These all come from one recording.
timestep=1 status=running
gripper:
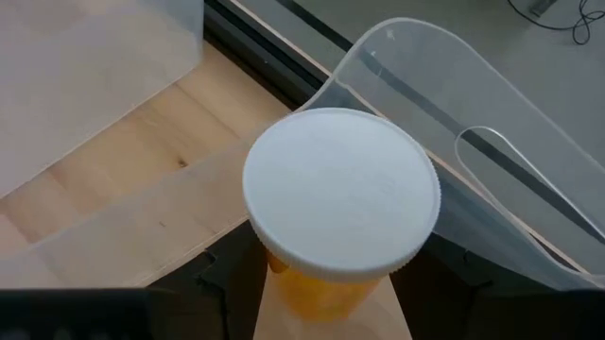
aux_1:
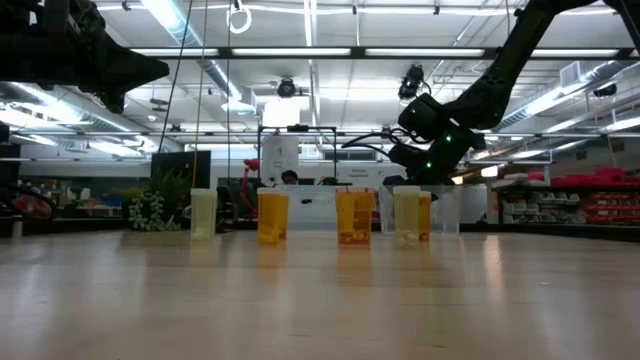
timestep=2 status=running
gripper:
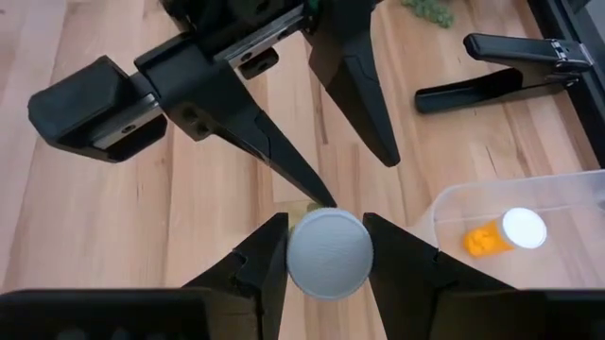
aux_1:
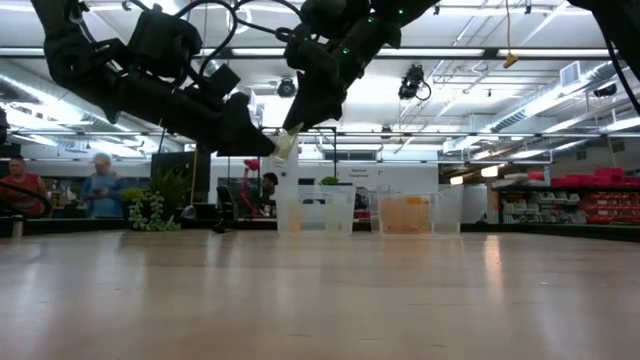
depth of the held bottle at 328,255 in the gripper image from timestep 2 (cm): 8.6
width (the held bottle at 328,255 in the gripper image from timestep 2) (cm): 2.5
